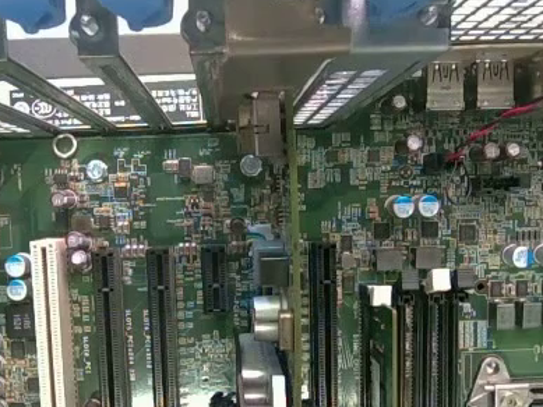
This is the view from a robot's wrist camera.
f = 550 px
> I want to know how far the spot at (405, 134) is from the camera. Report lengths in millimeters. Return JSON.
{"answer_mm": 215}
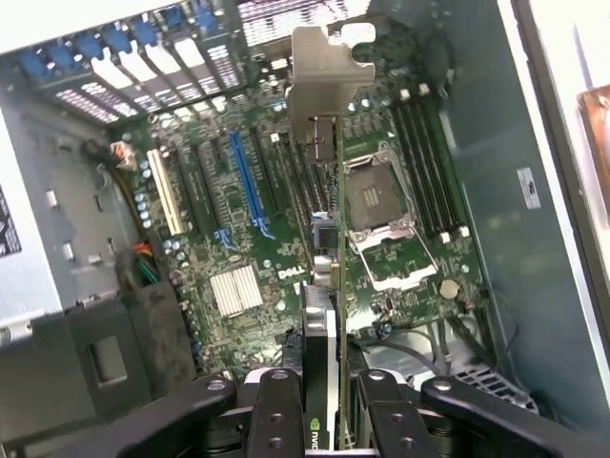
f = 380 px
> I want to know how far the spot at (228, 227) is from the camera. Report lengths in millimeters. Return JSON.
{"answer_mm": 383}
